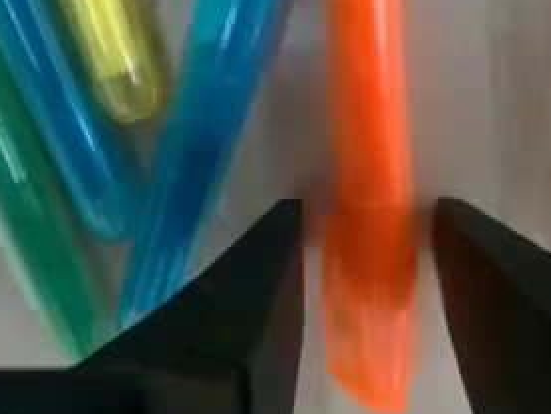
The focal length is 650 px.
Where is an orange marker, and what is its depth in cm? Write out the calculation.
Position in the image: (368, 245)
Endpoints: (333, 132), (408, 132)
Span in pixels = 408 - 333 = 75 px
Physical span ~ 1.1 cm
Distance from the camera = focal length * physical span / span in pixels = 650 * 1.1 / 75 = 9.5 cm
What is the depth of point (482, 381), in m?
0.087
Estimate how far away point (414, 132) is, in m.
0.101
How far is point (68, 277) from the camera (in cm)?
10.9
